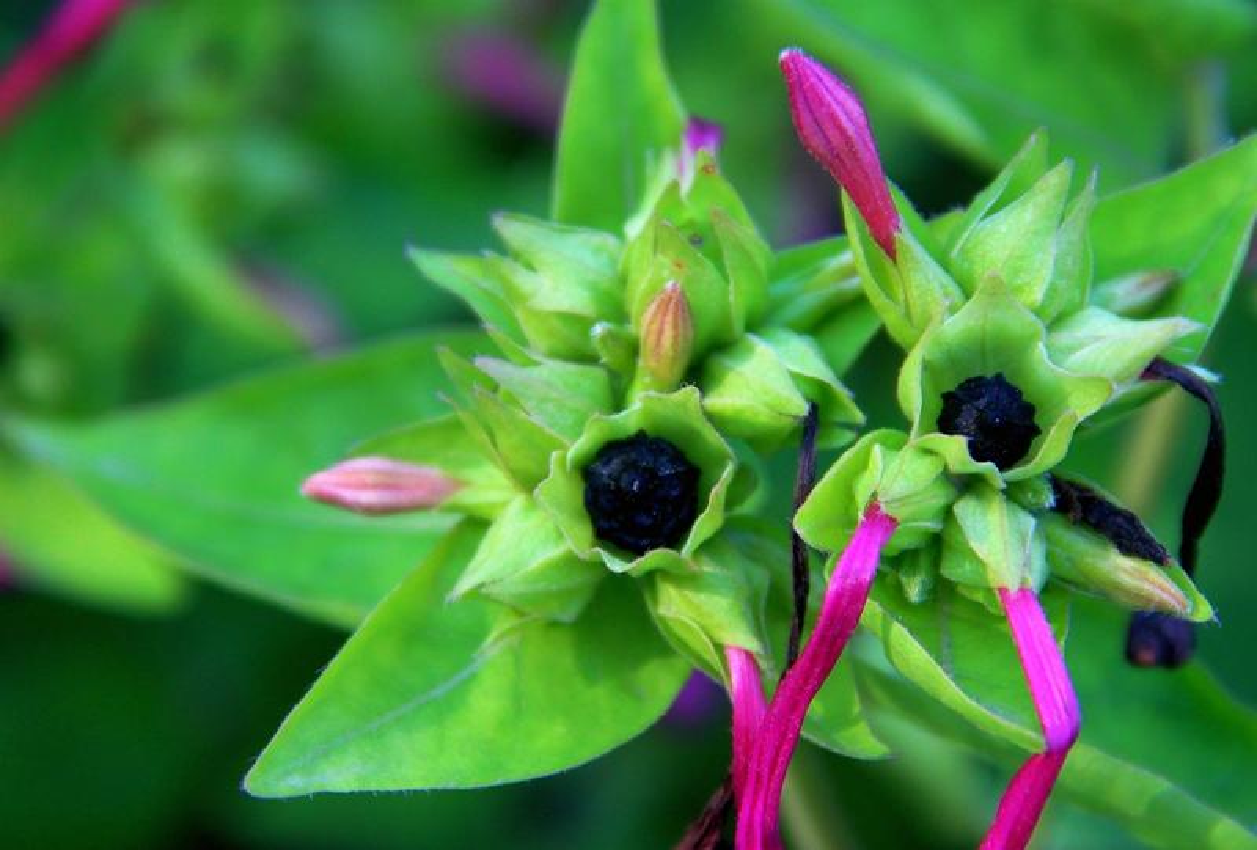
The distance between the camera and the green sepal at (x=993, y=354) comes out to 170 mm.
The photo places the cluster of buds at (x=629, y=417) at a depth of 175 mm.
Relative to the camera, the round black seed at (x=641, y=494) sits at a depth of 174 mm.
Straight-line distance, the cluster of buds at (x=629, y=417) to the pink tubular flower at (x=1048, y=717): 35 mm.
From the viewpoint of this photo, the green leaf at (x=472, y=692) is 182 mm away.
